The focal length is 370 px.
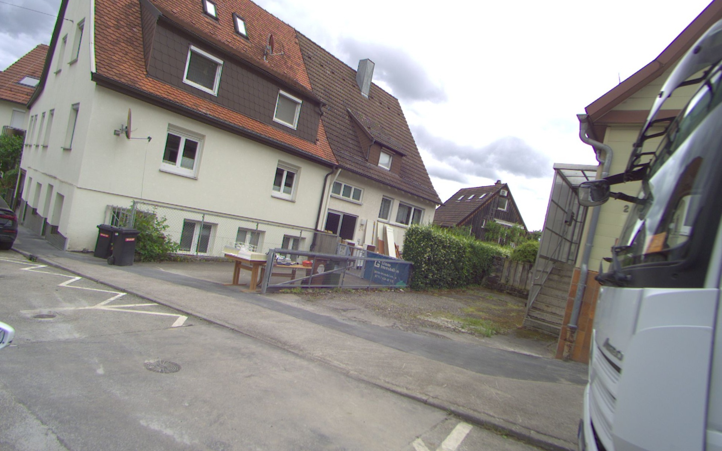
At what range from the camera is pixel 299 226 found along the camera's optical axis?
1629 cm

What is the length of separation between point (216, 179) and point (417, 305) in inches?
328

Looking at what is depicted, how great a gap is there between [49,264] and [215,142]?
6.12 metres

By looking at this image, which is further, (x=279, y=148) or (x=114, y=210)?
(x=279, y=148)

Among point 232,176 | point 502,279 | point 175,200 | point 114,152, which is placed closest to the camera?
point 114,152

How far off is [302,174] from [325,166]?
50.4 inches

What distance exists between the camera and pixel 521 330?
8.89m

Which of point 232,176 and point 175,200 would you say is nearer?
point 175,200

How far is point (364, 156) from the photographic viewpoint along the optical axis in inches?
766

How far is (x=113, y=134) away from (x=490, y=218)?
33341 millimetres

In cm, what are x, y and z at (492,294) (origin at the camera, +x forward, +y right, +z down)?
(1535, 537, 235)

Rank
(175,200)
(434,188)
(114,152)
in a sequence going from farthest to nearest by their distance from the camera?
(434,188) > (175,200) > (114,152)

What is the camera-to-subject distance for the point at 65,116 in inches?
499

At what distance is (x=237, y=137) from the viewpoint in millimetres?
13522

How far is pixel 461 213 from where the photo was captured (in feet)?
126

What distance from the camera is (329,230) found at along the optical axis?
16.8 metres

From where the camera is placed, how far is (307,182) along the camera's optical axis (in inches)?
637

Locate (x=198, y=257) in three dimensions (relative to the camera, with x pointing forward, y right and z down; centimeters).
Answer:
(1112, -492, 63)

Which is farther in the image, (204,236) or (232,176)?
(232,176)

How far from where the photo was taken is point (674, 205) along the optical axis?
282cm

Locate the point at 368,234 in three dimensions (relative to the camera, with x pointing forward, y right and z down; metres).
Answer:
(19.65, 0.30, -0.07)

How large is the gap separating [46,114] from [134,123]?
25.5 feet

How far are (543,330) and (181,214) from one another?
11.5 meters
